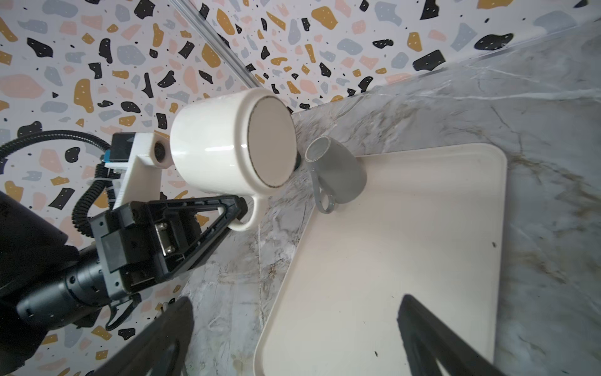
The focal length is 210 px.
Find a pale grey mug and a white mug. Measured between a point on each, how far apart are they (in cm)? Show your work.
Pale grey mug: pixel (339, 175), depth ≈ 34.3 cm
White mug: pixel (232, 140), depth ≈ 14.2 cm
Difference in the image plane ≈ 11.4 cm
Depth difference = 34.3 - 14.2 = 20.1 cm
Straight-line distance = √(difference in the image plane² + depth difference²) = √(11.4² + 20.1²) = 23.1 cm
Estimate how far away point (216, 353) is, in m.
0.404
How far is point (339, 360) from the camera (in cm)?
26.0
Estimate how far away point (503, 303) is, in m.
0.197
